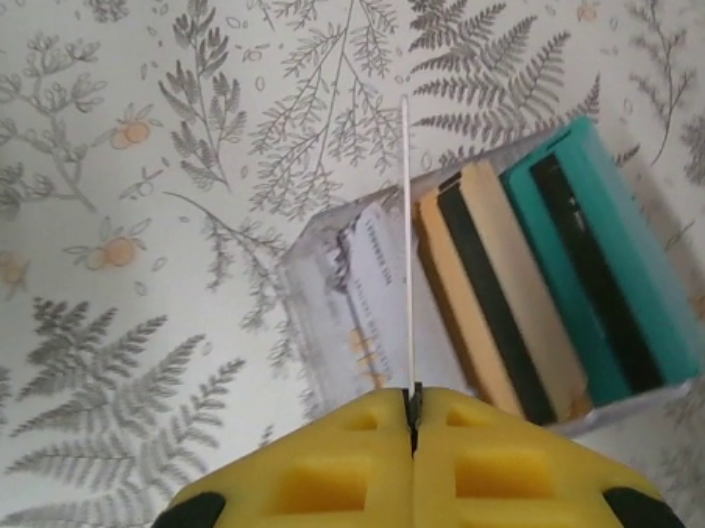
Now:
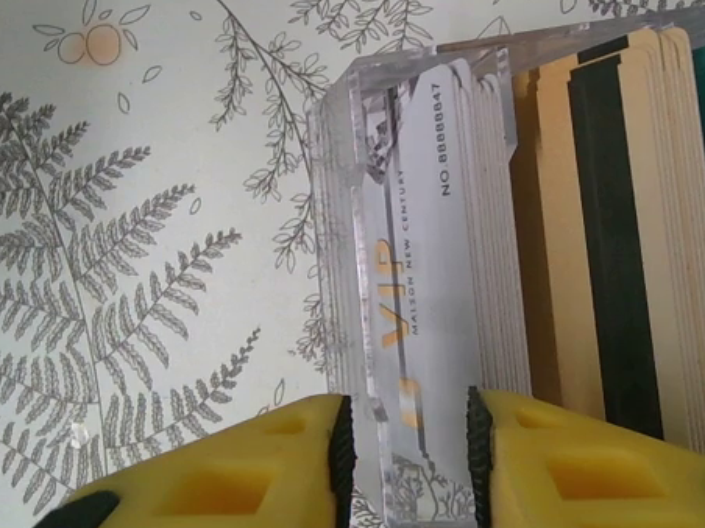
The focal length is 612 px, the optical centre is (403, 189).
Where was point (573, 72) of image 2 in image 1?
[438, 197]
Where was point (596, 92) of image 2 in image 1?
[452, 203]
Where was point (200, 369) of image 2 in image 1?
hidden
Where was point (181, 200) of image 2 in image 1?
[195, 346]
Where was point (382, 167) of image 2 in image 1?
[344, 283]
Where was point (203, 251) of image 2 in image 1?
[218, 379]
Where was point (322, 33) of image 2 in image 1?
[274, 213]
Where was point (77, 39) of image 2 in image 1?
[99, 252]
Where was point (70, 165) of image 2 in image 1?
[106, 342]
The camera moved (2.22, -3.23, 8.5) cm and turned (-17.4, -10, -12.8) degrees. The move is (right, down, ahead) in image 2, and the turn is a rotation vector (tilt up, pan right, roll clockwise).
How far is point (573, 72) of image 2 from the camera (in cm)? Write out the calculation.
In image 1: (438, 197)
Lens distortion: small
Corrected for the turn = (438, 197) rotated by (17.4, 10, 12.8) degrees = (570, 26)
Parallax in y = 26 − 72 = -46 px
Pixels from centre = 26 − 189 = -163 px
Depth = (focal length × move down − pixels from centre × move ahead) ÷ parallax = (612 × (-3.23) − (-163) × 8.5) ÷ (-46) = (-1976.76 − (-1385.5)) ÷ (-46) = -591.26 ÷ (-46) = 12.9 cm
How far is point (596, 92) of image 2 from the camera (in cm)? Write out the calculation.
In image 1: (452, 203)
Lens distortion: small
Corrected for the turn = (452, 203) rotated by (17.4, 10, 12.8) degrees = (583, 35)
Parallax in y = 35 − 92 = -57 px
Pixels from centre = 35 − 189 = -154 px
Depth = (focal length × move down − pixels from centre × move ahead) ÷ parallax = (612 × (-3.23) − (-154) × 8.5) ÷ (-57) = (-1976.76 − (-1309)) ÷ (-57) = -667.76 ÷ (-57) = 11.7 cm
